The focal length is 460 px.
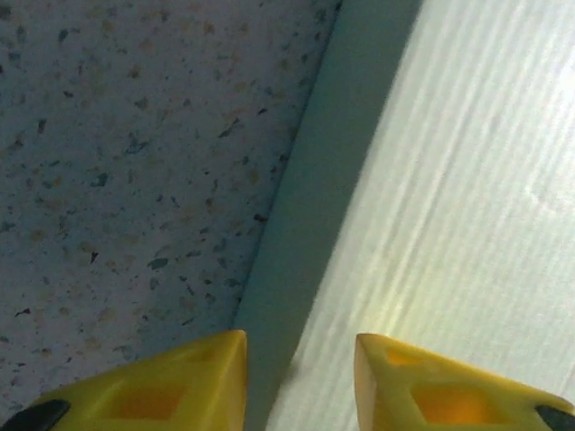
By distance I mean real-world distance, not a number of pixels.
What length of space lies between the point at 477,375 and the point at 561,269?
0.055 metres

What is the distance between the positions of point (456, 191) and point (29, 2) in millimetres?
98

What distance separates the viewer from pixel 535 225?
0.104 m

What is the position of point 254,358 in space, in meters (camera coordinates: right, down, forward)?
(-0.008, 0.034, 0.112)

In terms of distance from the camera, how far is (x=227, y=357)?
0.259 ft

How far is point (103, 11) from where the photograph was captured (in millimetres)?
99

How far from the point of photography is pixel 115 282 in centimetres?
12.0

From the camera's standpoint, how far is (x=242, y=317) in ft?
0.418

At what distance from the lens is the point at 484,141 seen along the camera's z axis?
0.091 meters

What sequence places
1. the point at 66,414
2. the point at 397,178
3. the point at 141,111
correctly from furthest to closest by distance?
the point at 141,111, the point at 397,178, the point at 66,414

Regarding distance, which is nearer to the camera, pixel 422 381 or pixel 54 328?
pixel 422 381

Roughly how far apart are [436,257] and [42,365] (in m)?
0.103

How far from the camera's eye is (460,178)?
9.2 cm

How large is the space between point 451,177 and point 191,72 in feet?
0.213

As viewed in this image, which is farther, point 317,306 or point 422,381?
point 317,306

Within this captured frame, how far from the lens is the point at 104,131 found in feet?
0.352

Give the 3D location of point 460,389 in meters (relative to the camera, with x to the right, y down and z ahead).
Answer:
(0.026, 0.026, 0.070)

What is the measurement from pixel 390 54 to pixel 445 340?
0.211 ft

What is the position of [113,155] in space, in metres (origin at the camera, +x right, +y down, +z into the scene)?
(-0.042, -0.015, 0.110)

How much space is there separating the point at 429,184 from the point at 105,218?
0.077 m

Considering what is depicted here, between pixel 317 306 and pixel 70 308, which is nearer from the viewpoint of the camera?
pixel 317 306

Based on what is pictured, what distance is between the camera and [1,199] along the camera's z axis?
0.105 metres

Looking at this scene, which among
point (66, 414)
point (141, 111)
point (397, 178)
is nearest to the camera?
point (66, 414)
